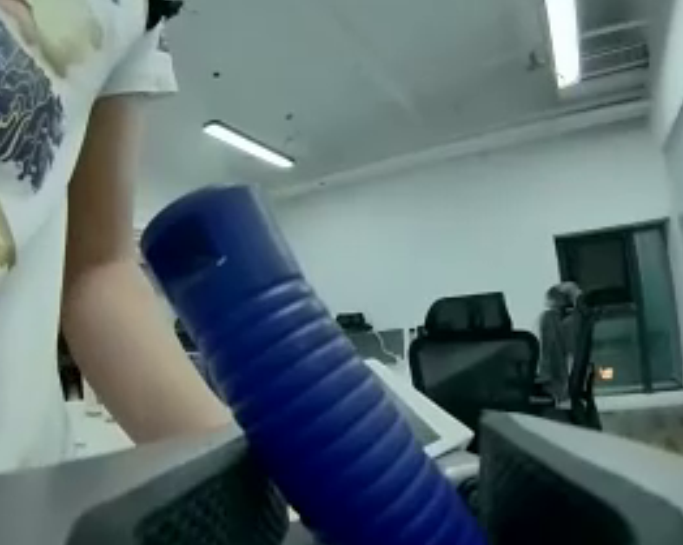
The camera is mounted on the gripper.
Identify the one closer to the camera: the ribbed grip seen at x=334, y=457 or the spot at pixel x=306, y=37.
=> The ribbed grip seen at x=334, y=457 is closest.
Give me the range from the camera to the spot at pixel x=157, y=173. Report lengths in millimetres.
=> 4659 mm, roughly.
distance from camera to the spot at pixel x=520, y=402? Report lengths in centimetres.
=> About 139.4 cm from the camera.
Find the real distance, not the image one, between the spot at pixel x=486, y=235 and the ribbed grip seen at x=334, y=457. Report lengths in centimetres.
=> About 458.2 cm apart.
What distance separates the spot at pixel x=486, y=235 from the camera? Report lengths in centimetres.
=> About 432.2 cm.
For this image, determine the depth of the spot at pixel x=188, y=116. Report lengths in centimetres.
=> The camera is 448.9 cm from the spot at pixel x=188, y=116.
